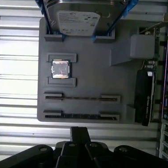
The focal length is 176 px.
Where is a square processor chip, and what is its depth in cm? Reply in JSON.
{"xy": [60, 69], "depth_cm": 33.5}
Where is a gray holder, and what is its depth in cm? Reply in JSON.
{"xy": [102, 74], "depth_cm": 34.6}
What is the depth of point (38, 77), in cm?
34.7
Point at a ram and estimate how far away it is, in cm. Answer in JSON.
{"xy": [82, 116], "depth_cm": 34.9}
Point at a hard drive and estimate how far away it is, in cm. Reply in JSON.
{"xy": [86, 13], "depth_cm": 22.9}
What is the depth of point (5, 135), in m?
0.362
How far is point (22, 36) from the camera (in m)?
0.352
